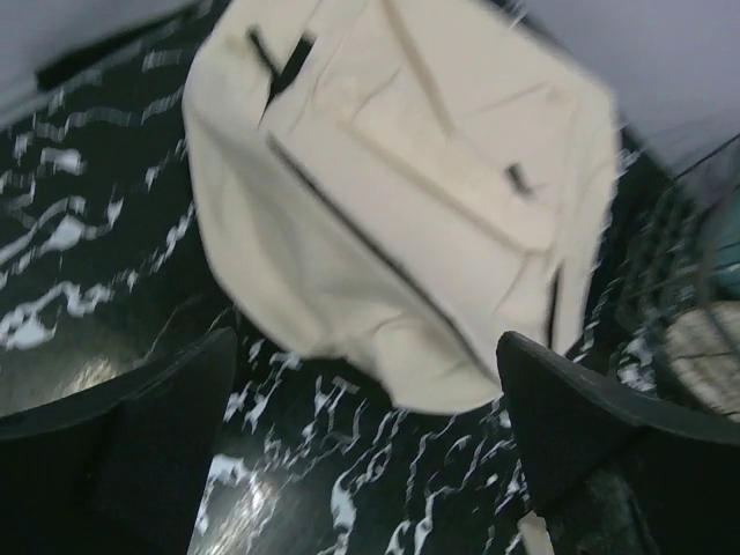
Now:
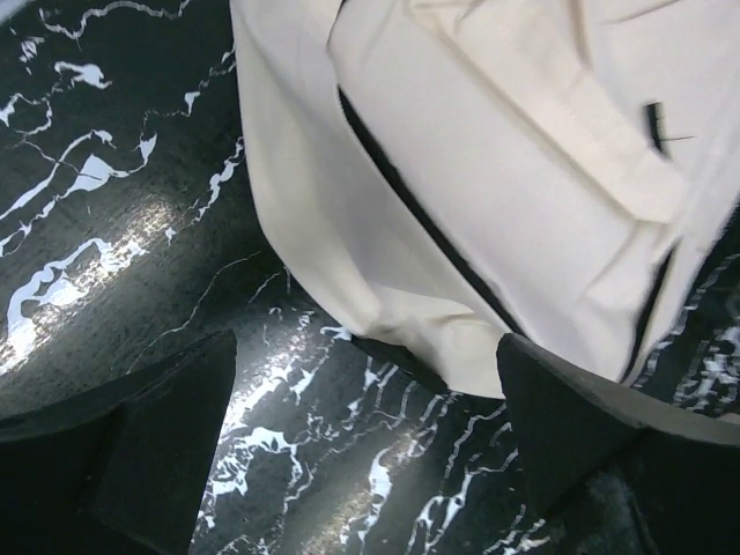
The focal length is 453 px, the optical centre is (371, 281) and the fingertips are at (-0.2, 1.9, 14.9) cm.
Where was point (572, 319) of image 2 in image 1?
[494, 330]
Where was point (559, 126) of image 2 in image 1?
[444, 182]
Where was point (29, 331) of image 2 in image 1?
out of view
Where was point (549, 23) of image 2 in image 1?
[418, 110]
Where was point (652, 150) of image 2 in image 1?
[519, 194]
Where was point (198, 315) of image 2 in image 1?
[158, 348]
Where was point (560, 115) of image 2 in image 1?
[442, 173]
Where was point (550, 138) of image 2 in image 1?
[440, 191]
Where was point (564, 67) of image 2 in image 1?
[437, 139]
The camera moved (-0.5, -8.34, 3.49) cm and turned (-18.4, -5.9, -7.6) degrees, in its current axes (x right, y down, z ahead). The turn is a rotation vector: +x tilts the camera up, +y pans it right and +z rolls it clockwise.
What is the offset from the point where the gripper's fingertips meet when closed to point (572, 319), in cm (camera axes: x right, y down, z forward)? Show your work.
Match in image 1: (494, 330)
Lens distortion: small
With the camera's turn undone = (494, 330) rotated by (18.4, 5.9, 7.6) degrees = (550, 202)
Parallax in y = 202 - 319 = -117 px
Pixels from centre = 202 - 281 = -79 px
Depth = (focal length * move down - pixels from centre * move ahead) / parallax = (453 * (-8.34) - (-79) * 3.49) / (-117) = (-3778.02 - (-275.71)) / (-117) = -3502.31 / (-117) = 29.9 cm
Right of the camera = (x - centre x) * depth / focal length = (572 - 371) * 29.9 / 453 = 13.3 cm
Down from the camera = (y - centre y) * depth / focal length = (319 - 281) * 29.9 / 453 = 2.5 cm
Offset = (right, down, depth) - fingertips = (13.3, 2.5, 29.9) - (-0.2, 1.9, 14.9) = (13.5, 0.6, 15.0) cm
Between the fingers? no
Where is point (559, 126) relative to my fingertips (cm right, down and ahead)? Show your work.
Match in image 1: (444, 182)
Lens distortion: small
With the camera's turn undone = (444, 182) rotated by (18.4, 5.9, 7.6) degrees = (532, 23)
Parallax in y = 23 - 126 = -103 px
Pixels from centre = 23 - 281 = -258 px
Depth = (focal length * move down - pixels from centre * move ahead) / parallax = (453 * (-8.34) - (-258) * 3.49) / (-103) = (-3778.02 - (-900.42)) / (-103) = -2877.6 / (-103) = 27.9 cm
Right of the camera = (x - centre x) * depth / focal length = (559 - 371) * 27.9 / 453 = 11.6 cm
Down from the camera = (y - centre y) * depth / focal length = (126 - 281) * 27.9 / 453 = -9.5 cm
Offset = (right, down, depth) - fingertips = (11.6, -9.5, 27.9) - (-0.2, 1.9, 14.9) = (11.8, -11.4, 13.0) cm
Between the fingers? no
